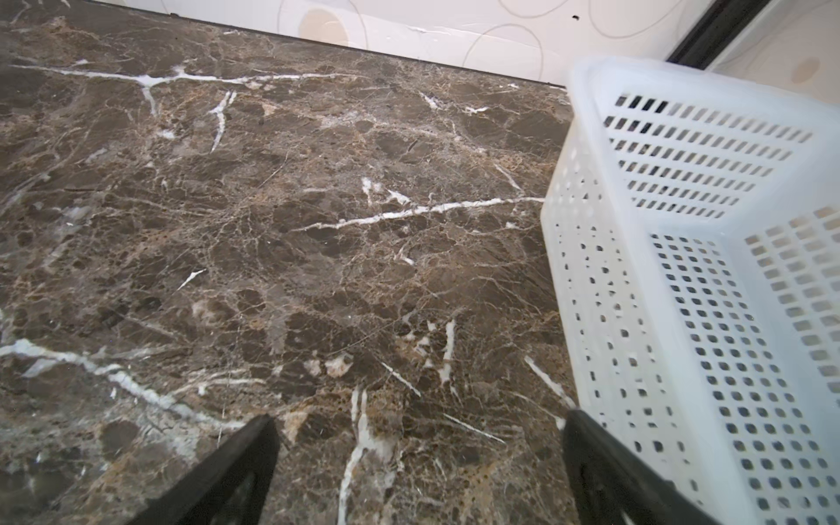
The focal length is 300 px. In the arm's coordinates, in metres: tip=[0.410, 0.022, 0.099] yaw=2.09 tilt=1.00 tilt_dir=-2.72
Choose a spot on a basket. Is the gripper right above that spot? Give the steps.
Basket: at (692, 206)
Where the gripper would land: (397, 436)
Gap right in the picture ≈ 0.250 m
Gap up in the picture ≈ 0.166 m
Picture right, in the arm's axes = (cos(yaw), sin(yaw)) = (cos(2.09), sin(2.09)) = (-0.496, 0.868)
Picture up, in the arm's axes = (-sin(yaw), cos(yaw)) = (-0.868, -0.496)
Move = gap right · picture right + gap up · picture up = 0.250 · (-0.496, 0.868) + 0.166 · (-0.868, -0.496) = (-0.268, 0.135) m
Target = tip + move = (0.410, 0.022) + (-0.268, 0.135) = (0.142, 0.157) m
Length of the move = √((-0.268)² + 0.135²) = 0.300 m
Lined up (within 0.02 m)? 0.300 ≥ 0.02, so no
